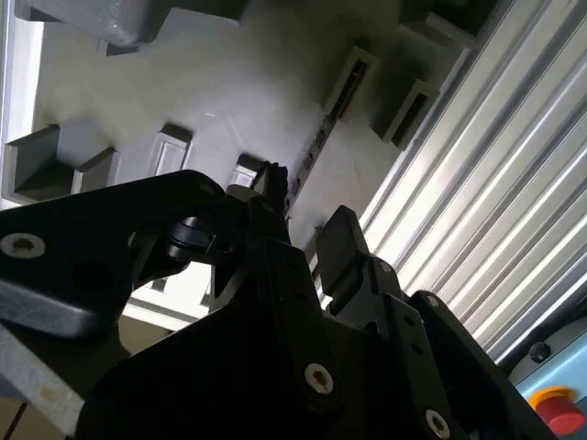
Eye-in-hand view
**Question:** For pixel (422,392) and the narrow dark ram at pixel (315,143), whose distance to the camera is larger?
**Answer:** the narrow dark ram at pixel (315,143)

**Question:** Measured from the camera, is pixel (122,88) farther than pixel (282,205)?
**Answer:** yes

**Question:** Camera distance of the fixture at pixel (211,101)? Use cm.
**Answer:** approx. 20.5 centimeters

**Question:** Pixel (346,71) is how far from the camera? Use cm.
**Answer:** approx. 18.1 centimeters

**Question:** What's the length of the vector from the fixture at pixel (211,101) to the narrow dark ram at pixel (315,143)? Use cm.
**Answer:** approx. 6.4 centimeters

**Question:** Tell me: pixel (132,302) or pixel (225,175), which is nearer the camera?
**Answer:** pixel (225,175)

